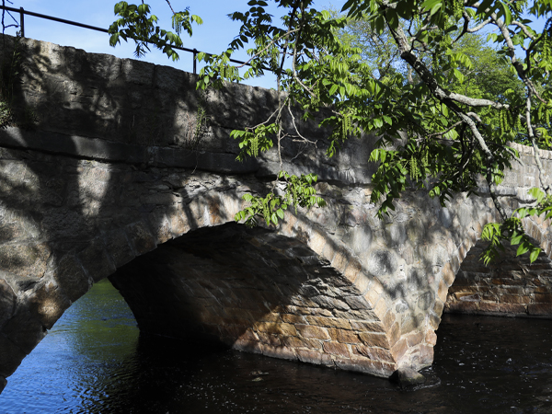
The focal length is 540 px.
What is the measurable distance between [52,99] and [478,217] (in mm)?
5112

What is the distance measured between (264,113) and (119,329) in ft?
17.9

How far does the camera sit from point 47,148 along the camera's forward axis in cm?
315

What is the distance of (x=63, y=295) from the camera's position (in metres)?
3.17

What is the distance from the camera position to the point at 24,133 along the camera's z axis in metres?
3.07

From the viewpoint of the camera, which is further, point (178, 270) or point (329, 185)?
point (178, 270)

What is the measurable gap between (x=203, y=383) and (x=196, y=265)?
1.25 m

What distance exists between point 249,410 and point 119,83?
3.13 meters

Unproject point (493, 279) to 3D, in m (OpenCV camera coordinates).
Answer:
(3.84, 1.28, 9.92)

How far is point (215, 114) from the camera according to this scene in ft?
13.2

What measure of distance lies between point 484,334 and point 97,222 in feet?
22.6

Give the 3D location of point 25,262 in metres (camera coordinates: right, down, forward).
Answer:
(-1.45, 0.32, 3.05)

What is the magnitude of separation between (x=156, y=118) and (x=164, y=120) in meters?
0.08

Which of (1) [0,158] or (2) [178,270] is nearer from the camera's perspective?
(1) [0,158]

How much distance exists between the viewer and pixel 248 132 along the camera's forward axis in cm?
368

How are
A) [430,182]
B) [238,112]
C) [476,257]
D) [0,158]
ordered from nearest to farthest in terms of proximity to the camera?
[0,158]
[238,112]
[430,182]
[476,257]

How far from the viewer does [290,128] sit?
14.9ft

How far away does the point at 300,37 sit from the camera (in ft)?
12.3

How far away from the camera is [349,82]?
347 cm

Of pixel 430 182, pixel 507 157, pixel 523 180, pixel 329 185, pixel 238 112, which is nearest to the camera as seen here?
pixel 507 157

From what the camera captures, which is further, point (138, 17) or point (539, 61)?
point (138, 17)

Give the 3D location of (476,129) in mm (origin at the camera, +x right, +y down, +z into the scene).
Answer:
(1095, -427, 3072)

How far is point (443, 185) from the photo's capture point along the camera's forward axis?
355 cm
